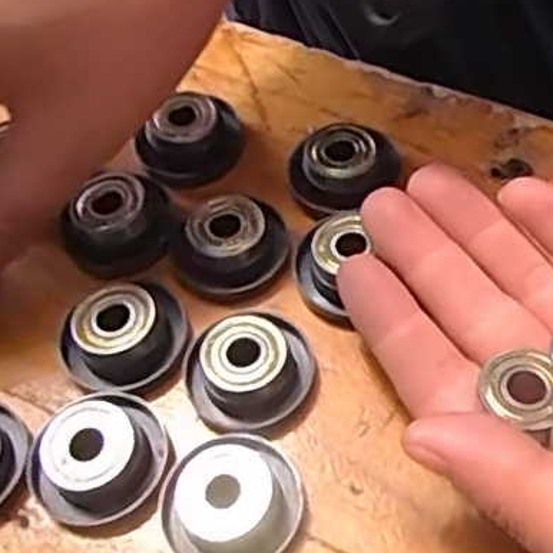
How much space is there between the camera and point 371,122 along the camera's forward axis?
0.268 metres

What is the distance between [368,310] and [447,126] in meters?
0.087

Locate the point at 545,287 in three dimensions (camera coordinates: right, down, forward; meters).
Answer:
(0.067, 0.003, 0.204)

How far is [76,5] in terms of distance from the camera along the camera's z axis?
0.184 meters

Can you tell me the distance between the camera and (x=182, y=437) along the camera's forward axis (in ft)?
0.722

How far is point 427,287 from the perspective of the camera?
20.5 cm

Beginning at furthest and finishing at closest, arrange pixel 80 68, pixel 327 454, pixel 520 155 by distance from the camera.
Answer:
pixel 520 155, pixel 327 454, pixel 80 68

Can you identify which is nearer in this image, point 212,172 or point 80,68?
point 80,68

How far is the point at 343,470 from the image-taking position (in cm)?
20.8

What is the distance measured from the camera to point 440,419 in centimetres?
16.9

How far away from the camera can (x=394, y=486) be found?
0.205 meters

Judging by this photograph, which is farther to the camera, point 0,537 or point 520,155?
point 520,155

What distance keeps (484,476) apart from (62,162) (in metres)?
0.121

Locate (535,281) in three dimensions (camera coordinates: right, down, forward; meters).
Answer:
(0.064, 0.001, 0.205)

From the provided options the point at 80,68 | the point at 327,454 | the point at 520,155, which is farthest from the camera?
the point at 520,155

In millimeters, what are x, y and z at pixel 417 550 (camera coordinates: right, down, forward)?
(33, 64, 196)

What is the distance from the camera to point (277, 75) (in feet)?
0.930

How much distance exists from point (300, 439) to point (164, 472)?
0.111ft

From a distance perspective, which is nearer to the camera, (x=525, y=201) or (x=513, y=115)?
(x=525, y=201)

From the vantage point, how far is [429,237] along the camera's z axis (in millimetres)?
210

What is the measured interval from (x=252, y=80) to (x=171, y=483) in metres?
0.138

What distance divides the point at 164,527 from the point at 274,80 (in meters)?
0.149

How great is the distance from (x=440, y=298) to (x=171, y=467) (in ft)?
0.252
